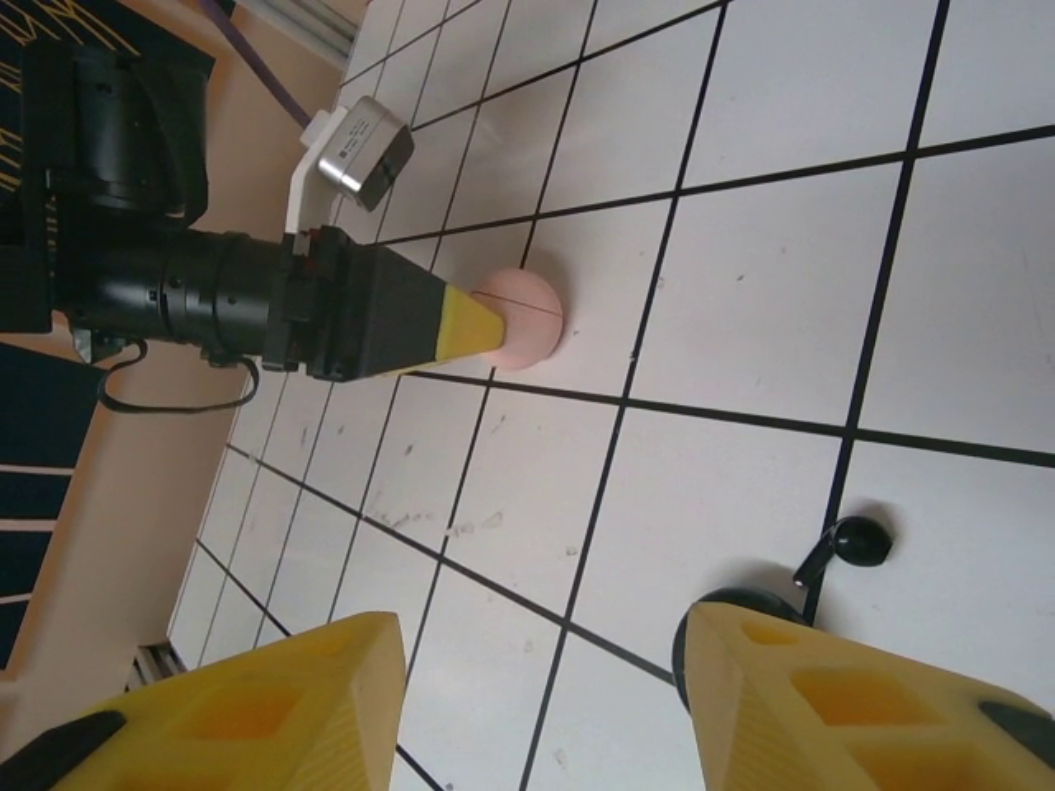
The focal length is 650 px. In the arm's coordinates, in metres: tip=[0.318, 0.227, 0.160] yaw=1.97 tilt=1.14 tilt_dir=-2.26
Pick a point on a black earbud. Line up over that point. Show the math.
Black earbud: pixel (859, 539)
Where the gripper would land: (905, 680)
Error right in the picture ≈ 0.000 m
Error up in the picture ≈ 0.040 m
Picture right, in the arm's axes = (cos(yaw), sin(yaw)) = (cos(1.97), sin(1.97)) = (-0.389, 0.921)
Picture up, in the arm's axes = (-sin(yaw), cos(yaw)) = (-0.921, -0.389)
Move = error right × picture right + error up × picture up = 0.000 × (-0.389, 0.921) + 0.040 × (-0.921, -0.389) = (-0.037, -0.016) m
Target = tip + move = (0.318, 0.227) + (-0.037, -0.016) = (0.281, 0.211) m
Distance to move = √((-0.037)² + (-0.016)²) = 0.040 m
Lined up already (within 0.02 m)? 0.040 ≥ 0.02, so no
